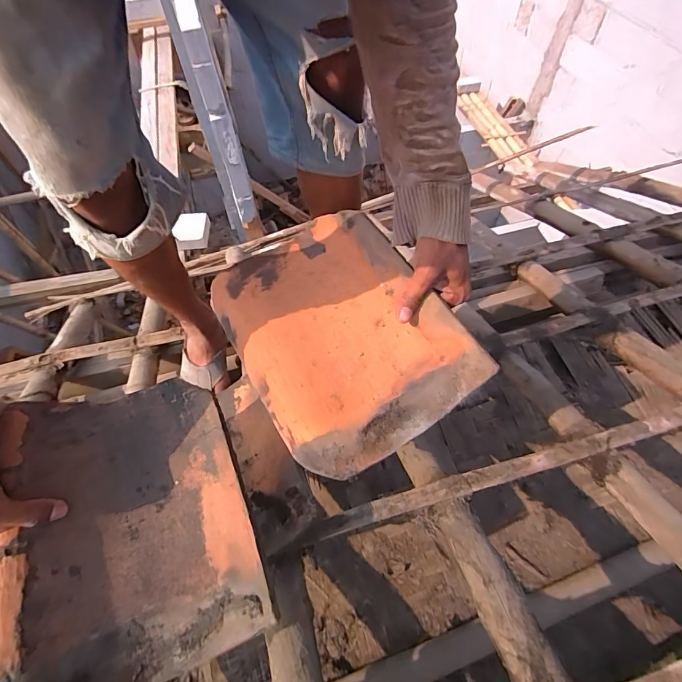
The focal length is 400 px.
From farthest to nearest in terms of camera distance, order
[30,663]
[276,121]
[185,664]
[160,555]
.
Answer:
[276,121] → [160,555] → [185,664] → [30,663]

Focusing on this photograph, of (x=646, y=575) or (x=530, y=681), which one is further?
(x=646, y=575)

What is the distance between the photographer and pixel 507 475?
543 millimetres

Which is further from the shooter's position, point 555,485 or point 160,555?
point 555,485

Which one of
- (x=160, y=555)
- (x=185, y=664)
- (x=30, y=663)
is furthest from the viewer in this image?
(x=160, y=555)

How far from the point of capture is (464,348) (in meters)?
0.407

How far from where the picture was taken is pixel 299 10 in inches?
16.92

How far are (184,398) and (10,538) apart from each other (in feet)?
0.668

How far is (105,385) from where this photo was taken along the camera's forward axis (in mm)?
989

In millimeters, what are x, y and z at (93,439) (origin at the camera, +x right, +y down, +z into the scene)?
(-288, 115, 478)

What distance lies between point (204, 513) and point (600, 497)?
71.7cm

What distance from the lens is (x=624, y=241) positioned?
36.54 inches

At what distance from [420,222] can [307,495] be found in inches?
13.78

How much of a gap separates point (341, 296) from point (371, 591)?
0.549 m

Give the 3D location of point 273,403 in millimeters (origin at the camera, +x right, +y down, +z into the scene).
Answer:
(-76, 71, 460)

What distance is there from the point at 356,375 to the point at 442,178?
0.751 ft

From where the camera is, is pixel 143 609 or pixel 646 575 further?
pixel 646 575

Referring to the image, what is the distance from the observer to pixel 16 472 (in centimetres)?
41.7

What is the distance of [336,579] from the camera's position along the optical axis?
72.6cm

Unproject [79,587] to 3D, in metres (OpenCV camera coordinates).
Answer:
(-0.244, 0.231, 0.385)

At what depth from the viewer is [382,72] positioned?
379mm

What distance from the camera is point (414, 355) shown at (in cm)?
44.4

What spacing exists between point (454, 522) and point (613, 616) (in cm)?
42.1
